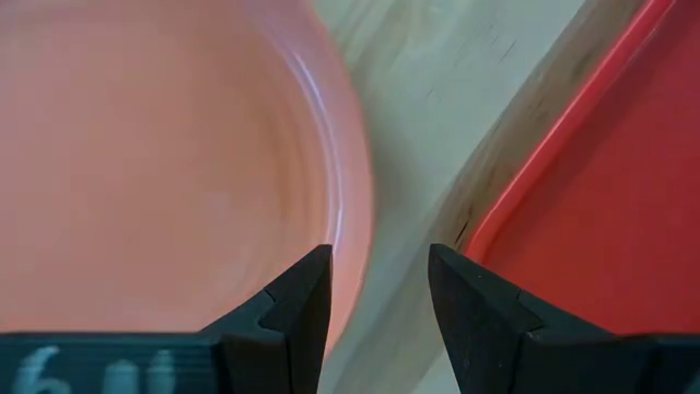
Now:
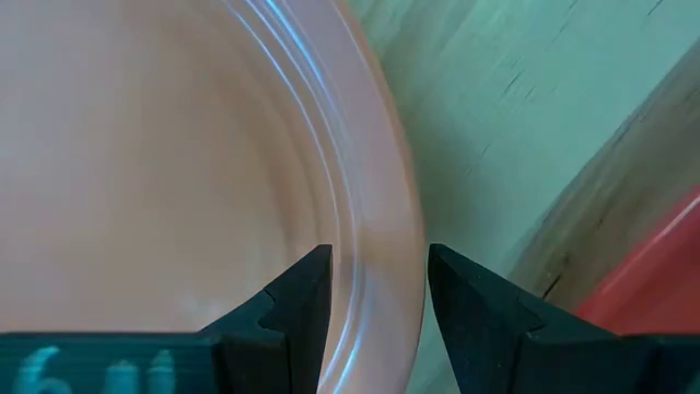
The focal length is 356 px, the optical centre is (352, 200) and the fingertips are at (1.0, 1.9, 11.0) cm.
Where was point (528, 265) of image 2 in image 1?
[445, 215]
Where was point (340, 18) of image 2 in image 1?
[331, 52]
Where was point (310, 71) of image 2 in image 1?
[306, 78]
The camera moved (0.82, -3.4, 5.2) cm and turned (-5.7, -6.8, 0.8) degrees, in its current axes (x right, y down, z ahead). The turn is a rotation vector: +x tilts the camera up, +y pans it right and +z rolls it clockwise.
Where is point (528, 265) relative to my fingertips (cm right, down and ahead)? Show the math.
In image 1: (445, 215)
Lens distortion: small
With the camera's turn undone = (445, 215) rotated by (5.7, 6.8, -0.8) degrees = (492, 178)
Parallax in y = 178 − 265 = -87 px
Pixels from centre = 178 − 200 = -22 px
Depth = (focal length × move down − pixels from centre × move ahead) / parallax = (356 × (-3.4) − (-22) × 5.2) / (-87) = (-1210.4 − (-114.4)) / (-87) = -1096 / (-87) = 12.6 cm
Right of the camera = (x − centre x) × depth / focal length = (528 − 352) × 12.6 / 356 = 6.2 cm
Down from the camera = (y − centre y) × depth / focal length = (265 − 200) × 12.6 / 356 = 2.3 cm
From the fingertips = (right, down, depth) − fingertips = (6.2, 2.3, 12.6) − (1.0, 1.9, 11.0) = (5.2, 0.4, 1.6) cm
Between the fingers? no
